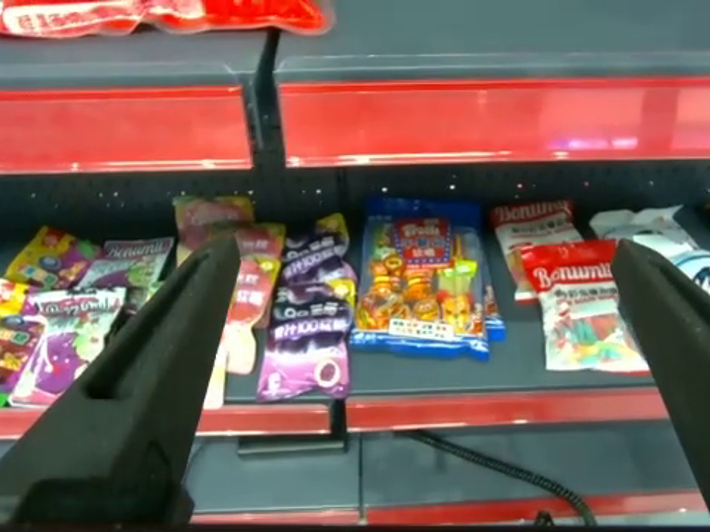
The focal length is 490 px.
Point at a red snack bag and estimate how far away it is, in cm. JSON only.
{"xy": [589, 342], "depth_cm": 53.4}
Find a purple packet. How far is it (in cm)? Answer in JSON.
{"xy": [312, 309], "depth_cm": 56.8}
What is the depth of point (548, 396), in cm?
51.9
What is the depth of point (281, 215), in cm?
64.8
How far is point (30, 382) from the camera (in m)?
0.52
